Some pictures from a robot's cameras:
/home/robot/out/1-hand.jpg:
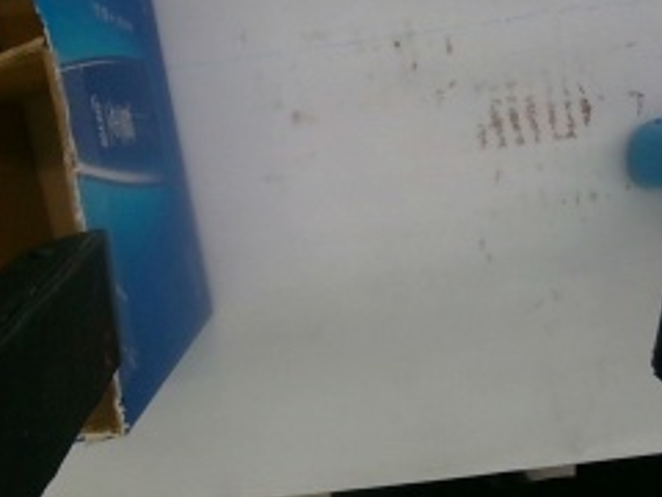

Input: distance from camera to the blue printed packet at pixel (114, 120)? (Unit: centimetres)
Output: ~26.0 centimeters
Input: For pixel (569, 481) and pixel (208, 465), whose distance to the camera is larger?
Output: Pixel (569, 481)
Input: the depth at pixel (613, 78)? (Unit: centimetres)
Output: ~36.7 centimeters
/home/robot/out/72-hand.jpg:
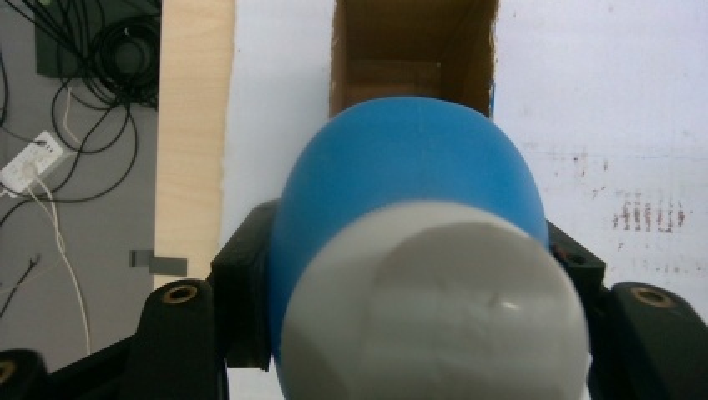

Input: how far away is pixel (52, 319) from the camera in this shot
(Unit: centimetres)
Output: ~108.3 centimeters
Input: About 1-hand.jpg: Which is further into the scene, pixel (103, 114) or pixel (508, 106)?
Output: Pixel (508, 106)
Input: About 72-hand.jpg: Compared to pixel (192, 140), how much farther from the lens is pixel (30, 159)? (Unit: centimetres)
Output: ~65.1 centimeters
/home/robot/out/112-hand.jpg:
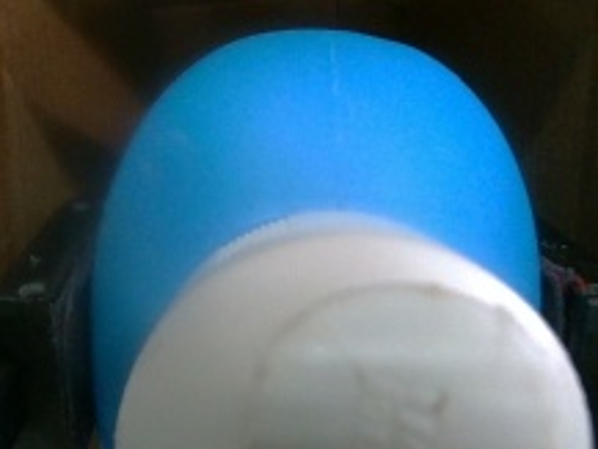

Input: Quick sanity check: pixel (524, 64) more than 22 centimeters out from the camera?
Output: Nope
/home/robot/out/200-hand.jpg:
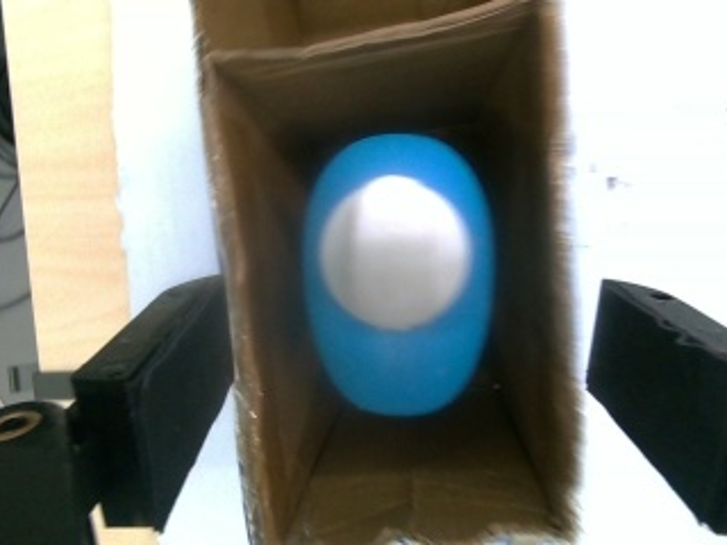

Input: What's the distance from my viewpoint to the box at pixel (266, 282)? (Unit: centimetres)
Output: ~16.8 centimeters
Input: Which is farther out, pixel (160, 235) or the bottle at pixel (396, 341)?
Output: Pixel (160, 235)
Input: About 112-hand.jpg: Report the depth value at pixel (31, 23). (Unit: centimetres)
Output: ~8.7 centimeters
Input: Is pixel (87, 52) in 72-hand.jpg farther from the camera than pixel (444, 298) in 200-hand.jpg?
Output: Yep
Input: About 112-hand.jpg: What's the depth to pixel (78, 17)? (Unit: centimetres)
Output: ~11.1 centimeters
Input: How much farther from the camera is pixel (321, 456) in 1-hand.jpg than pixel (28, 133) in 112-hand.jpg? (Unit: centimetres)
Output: 33.5 centimeters
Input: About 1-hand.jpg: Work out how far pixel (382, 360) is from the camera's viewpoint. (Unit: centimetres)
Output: ~40.7 centimeters
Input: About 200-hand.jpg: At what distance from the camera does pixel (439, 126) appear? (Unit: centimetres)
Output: ~26.2 centimeters
